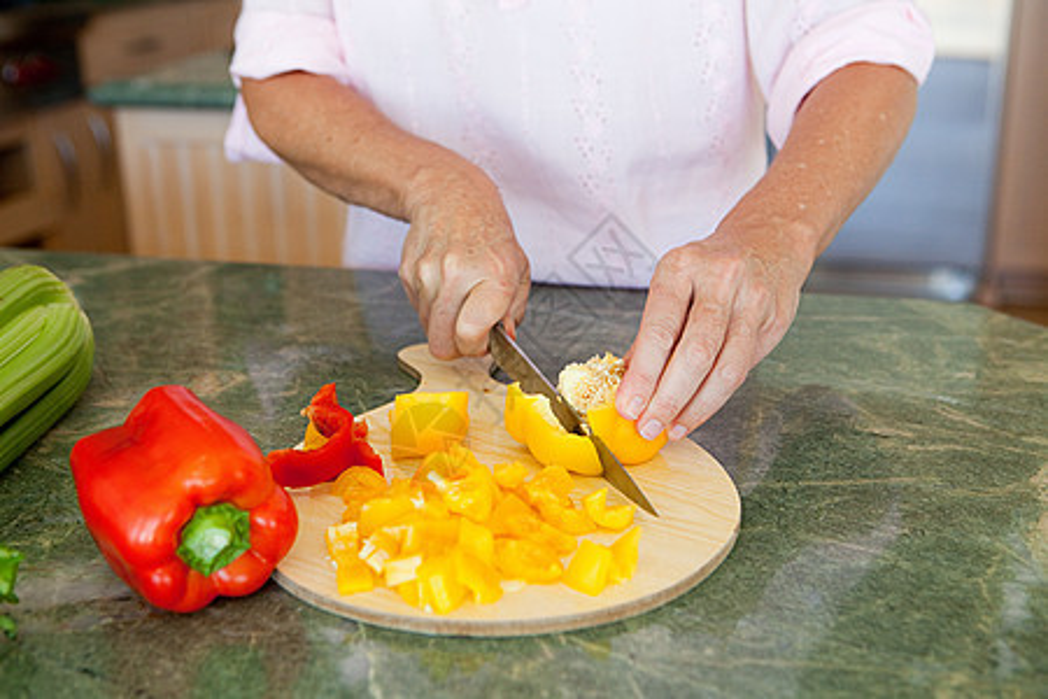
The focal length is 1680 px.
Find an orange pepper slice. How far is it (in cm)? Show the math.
Location: (427, 422)
Endpoints: (390, 436), (466, 406)
Size in the image = sqrt((466 - 390)**2 + (436 - 406)**2) = 82 px
Actual size ~ 4.9 cm
Depth = focal length * actual size / size in the image = 1680 * 4.9 / 82 = 100.4 cm
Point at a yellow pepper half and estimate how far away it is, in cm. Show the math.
Location: (574, 446)
Endpoints: (506, 418), (657, 453)
Size in the image = sqrt((657 - 506)**2 + (453 - 418)**2) = 155 px
Actual size ~ 9.1 cm
Depth = focal length * actual size / size in the image = 1680 * 9.1 / 155 = 98.6 cm
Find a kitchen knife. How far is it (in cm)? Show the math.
Location: (562, 411)
Endpoints: (492, 329), (657, 516)
Size in the image = sqrt((657 - 492)**2 + (516 - 329)**2) = 249 px
Actual size ~ 15.3 cm
Depth = focal length * actual size / size in the image = 1680 * 15.3 / 249 = 103.2 cm
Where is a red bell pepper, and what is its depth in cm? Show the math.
Location: (182, 502)
Endpoints: (105, 429), (264, 581)
Size in the image = sqrt((264 - 105)**2 + (581 - 429)**2) = 220 px
Actual size ~ 11.1 cm
Depth = focal length * actual size / size in the image = 1680 * 11.1 / 220 = 84.8 cm
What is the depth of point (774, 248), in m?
1.023
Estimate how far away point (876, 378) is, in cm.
113.8
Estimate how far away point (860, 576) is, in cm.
89.2
